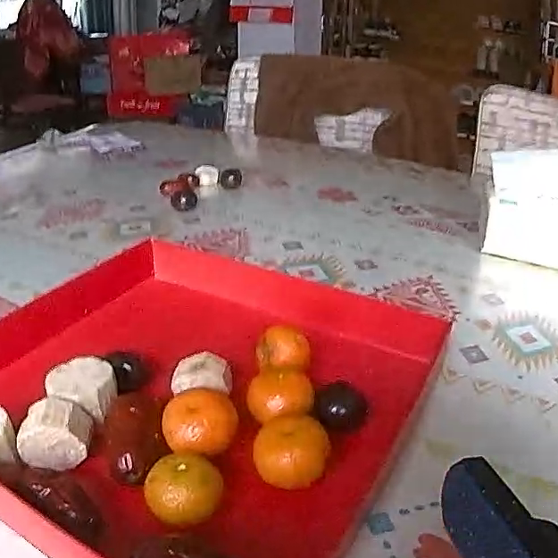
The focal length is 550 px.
The orange seen at 291,445 — how wide is it in reality?
1. 2 cm 2. 3 cm 3. 6 cm
2
Need to know the nearer one: the white tissue box seen at 528,232 or the orange seen at 291,445.
1. the white tissue box 2. the orange
2
What is the distance between the orange seen at 291,445 and the red tray seen at 162,300, measured point to point?
1. 19 cm 2. 9 cm 3. 28 cm 4. 13 cm
1
